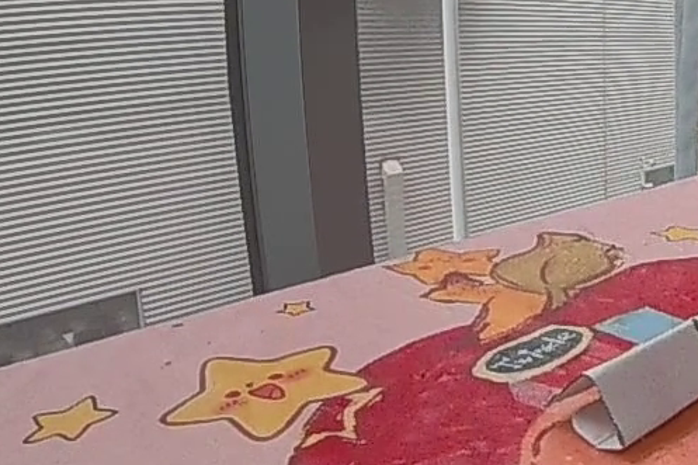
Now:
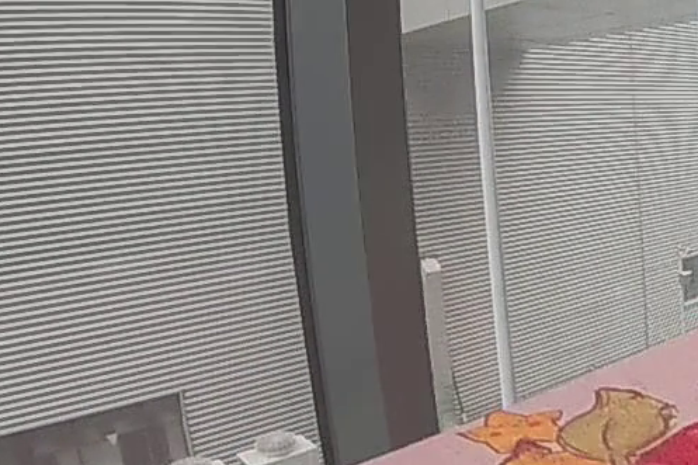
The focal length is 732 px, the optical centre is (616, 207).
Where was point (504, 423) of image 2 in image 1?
[435, 258]
